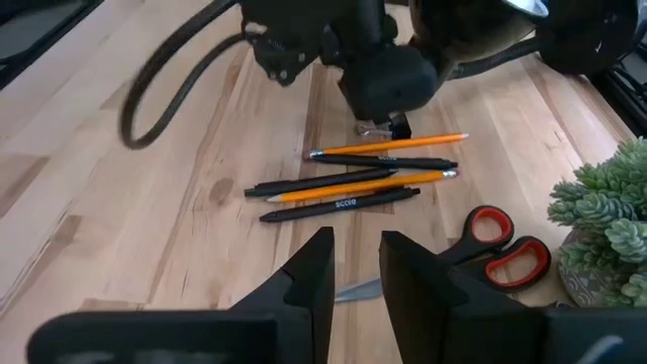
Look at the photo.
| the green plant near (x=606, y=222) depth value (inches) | 7 |
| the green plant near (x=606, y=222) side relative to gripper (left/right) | right |
